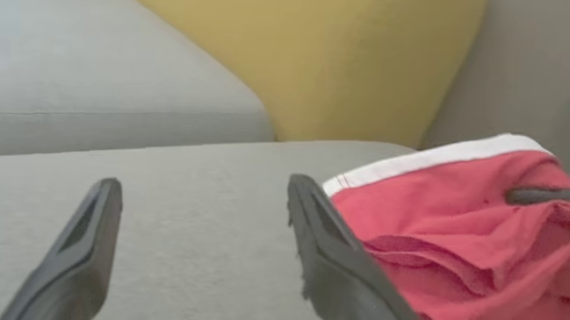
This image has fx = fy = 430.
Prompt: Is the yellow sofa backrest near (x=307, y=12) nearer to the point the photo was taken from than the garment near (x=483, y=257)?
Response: no

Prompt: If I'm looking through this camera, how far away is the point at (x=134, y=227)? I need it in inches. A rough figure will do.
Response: 12in

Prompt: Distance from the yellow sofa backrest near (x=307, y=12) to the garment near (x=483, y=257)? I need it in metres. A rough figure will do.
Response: 0.62m

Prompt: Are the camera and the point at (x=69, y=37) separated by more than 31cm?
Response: yes

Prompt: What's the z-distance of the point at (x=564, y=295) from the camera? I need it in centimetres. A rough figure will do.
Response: 27cm

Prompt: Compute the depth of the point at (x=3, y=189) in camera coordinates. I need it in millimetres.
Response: 301mm

